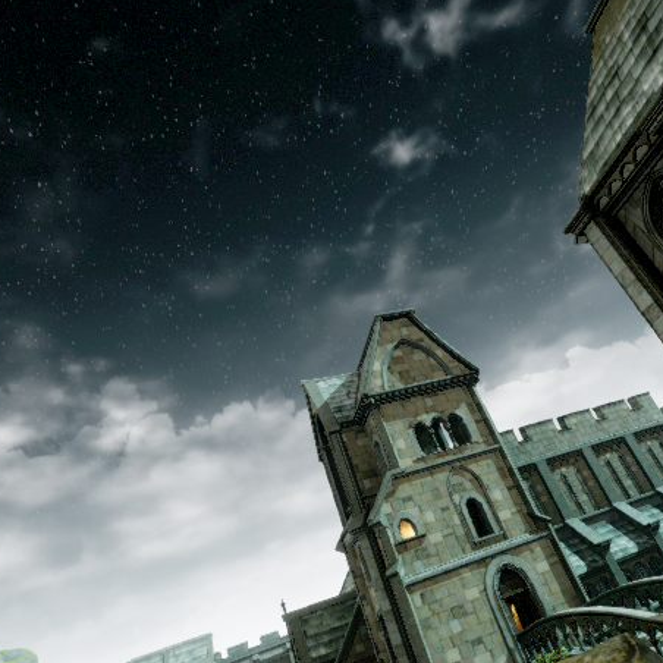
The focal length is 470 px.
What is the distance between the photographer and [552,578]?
1901 centimetres

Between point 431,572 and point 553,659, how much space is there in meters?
5.34

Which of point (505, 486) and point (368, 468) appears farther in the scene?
point (368, 468)

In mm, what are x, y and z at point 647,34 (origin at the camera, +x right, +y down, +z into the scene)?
(8826, -8108, 13667)

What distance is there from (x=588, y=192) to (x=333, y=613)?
2656 centimetres

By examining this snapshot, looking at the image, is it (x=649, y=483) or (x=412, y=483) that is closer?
(x=412, y=483)

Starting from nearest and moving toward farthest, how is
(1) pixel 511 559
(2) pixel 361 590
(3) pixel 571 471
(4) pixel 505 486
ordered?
(1) pixel 511 559
(4) pixel 505 486
(2) pixel 361 590
(3) pixel 571 471

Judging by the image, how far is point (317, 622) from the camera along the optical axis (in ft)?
88.7

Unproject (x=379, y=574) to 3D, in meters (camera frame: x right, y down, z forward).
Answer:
(2.23, 11.26, 20.33)

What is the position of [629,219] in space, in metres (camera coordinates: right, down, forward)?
(8.85, -3.21, 13.91)

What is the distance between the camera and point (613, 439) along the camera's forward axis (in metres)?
26.5

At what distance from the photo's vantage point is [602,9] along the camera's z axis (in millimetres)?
16654

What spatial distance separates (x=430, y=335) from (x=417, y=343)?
2.89 ft

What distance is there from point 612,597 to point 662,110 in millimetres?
16205

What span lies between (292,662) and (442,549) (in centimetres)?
3939

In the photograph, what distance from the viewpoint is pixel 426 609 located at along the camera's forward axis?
17.8 metres

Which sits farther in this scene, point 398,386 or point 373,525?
point 398,386

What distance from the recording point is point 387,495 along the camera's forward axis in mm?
20651

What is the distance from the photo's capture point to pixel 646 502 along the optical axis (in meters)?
24.5

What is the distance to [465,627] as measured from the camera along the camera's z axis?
17529 millimetres

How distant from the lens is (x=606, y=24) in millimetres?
16283

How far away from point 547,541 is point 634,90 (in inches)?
691

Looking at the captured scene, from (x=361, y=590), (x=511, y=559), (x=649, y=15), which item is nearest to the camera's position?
(x=649, y=15)
